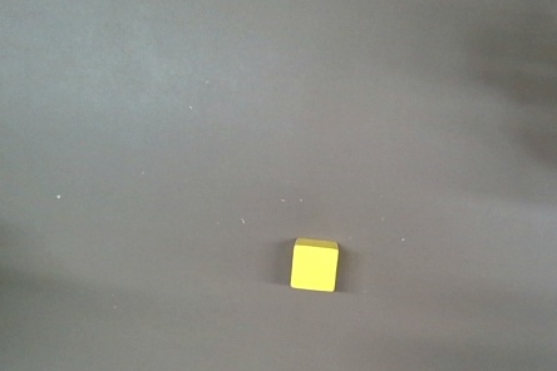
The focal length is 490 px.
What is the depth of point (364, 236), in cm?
59.1
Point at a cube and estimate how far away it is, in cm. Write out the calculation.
Location: (312, 266)
Edge pixels: (312, 289), (317, 240)
Size in the image = √((317 − 312)² + (289 − 240)²) = 49 px
Real size ≈ 5.7 cm
Distance = focal length × real size ÷ size in the image = 490 × 5.7 ÷ 49 = 57.0 cm
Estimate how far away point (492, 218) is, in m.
0.589
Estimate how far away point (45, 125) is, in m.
0.562
